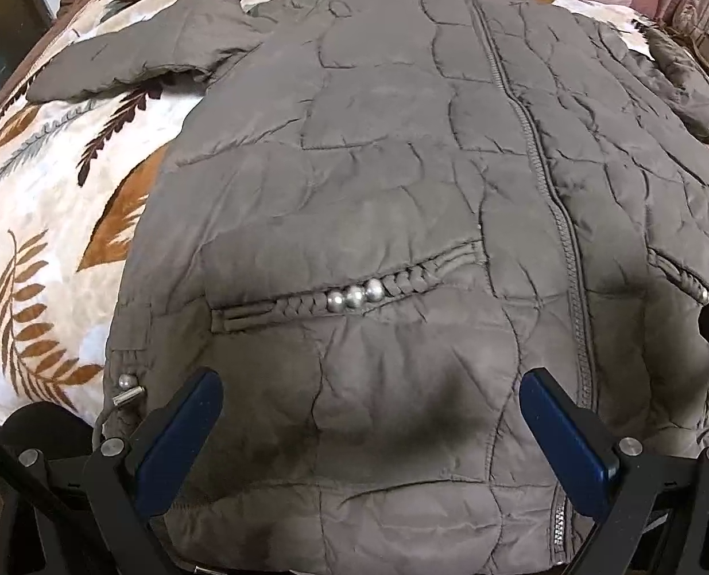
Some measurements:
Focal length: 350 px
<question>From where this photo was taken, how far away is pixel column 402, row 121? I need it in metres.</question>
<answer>0.207 metres</answer>
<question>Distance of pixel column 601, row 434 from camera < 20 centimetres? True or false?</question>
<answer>true</answer>
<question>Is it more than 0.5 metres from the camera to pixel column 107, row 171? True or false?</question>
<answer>false</answer>
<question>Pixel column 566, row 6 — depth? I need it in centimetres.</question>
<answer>36.0 centimetres</answer>
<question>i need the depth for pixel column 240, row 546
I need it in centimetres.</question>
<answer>14.2 centimetres</answer>
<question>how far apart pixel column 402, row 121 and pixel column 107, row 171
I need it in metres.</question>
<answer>0.245 metres</answer>
